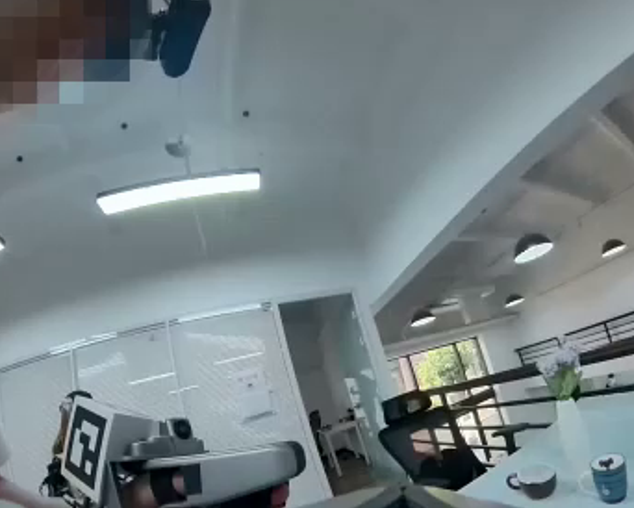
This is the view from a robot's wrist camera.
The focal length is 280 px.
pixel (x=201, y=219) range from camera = 2.65 metres.
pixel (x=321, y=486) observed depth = 1.91 metres.
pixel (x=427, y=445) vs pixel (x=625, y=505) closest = Pixel (x=625, y=505).
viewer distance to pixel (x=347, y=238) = 3.03 metres.
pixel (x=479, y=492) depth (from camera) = 0.47 metres.
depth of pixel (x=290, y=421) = 2.17 metres.
